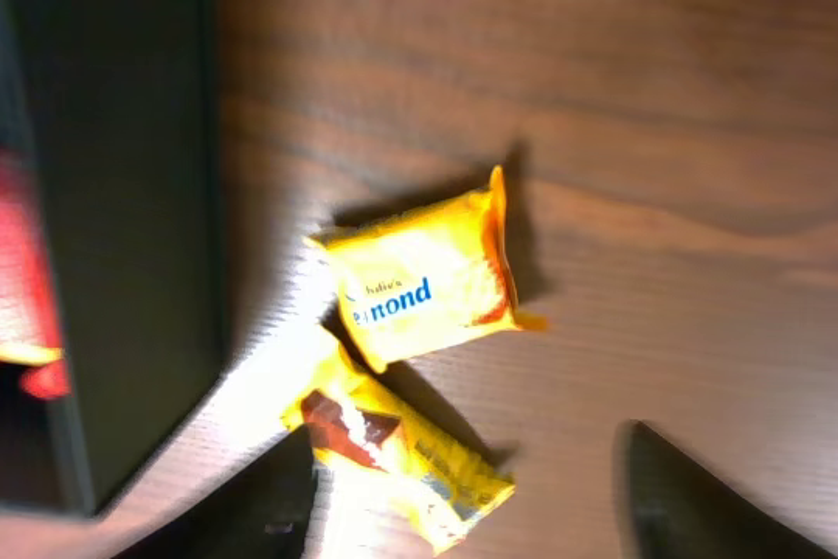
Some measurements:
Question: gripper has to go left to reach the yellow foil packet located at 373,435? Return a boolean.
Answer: true

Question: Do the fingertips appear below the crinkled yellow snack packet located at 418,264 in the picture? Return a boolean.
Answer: true

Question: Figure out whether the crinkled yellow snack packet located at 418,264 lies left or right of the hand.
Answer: left

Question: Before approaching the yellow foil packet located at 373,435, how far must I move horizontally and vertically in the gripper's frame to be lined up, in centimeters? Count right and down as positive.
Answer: (-3.7, 7.2)

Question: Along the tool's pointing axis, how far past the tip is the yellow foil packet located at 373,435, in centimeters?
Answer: 8.7

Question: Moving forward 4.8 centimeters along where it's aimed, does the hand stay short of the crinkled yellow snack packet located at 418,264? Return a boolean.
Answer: true

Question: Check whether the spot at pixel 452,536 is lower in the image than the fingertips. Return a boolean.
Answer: true

